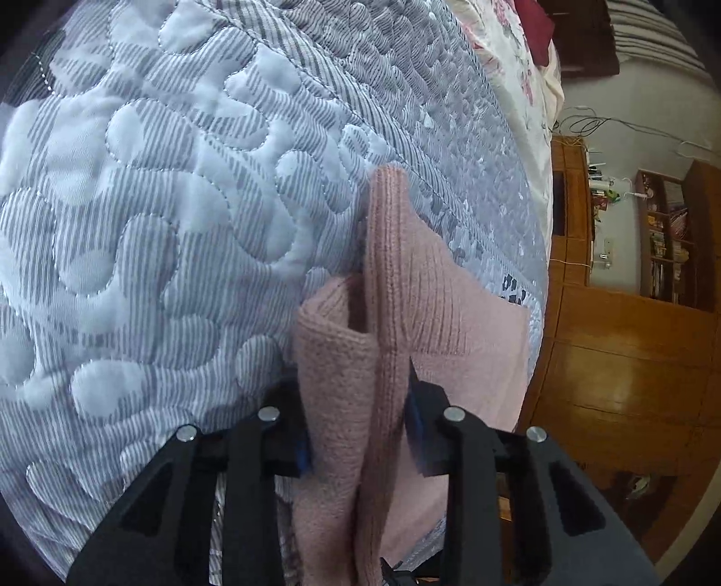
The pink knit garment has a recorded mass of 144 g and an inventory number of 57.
[request] what depth is the grey quilted bedspread at (158, 203) at
[reply] about 4.9 centimeters
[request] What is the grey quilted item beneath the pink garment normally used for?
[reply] It is normally used to cover a bed.
[request] Is the spot at (294, 385) nearer the camera than the spot at (591, 234), or is it the reverse?
[reply] the spot at (294, 385)
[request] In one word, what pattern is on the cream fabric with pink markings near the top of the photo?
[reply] Floral
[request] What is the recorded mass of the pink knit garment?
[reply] 144 g
[request] Could you figure out which of the spot at (150, 408) and the pink knit garment at (451, 325) is farther away?
[reply] the pink knit garment at (451, 325)
[request] Which is nearest the camera out of the spot at (384, 291) and the spot at (218, 441)?
[reply] the spot at (218, 441)
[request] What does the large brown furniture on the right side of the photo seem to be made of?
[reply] It seems to be made of wood.
